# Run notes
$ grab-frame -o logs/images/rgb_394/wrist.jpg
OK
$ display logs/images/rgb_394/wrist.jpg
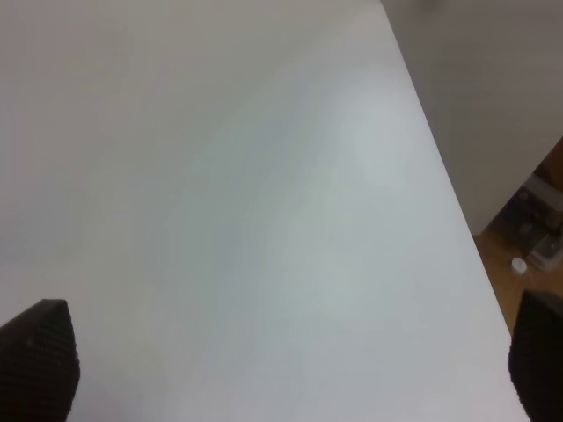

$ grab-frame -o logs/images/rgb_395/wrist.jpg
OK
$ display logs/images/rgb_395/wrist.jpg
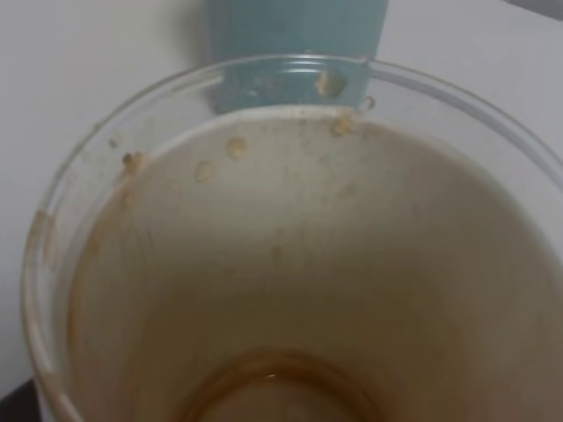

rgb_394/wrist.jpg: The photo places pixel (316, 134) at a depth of 45.1 centimetres.
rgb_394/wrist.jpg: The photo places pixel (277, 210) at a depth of 39.6 centimetres.
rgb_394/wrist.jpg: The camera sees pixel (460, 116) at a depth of 82.0 centimetres.
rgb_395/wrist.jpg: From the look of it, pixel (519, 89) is 29.4 centimetres from the camera.
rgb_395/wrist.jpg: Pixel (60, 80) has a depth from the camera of 27.8 centimetres.
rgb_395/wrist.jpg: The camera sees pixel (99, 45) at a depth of 30.2 centimetres.
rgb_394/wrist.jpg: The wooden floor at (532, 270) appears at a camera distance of 158.6 centimetres.
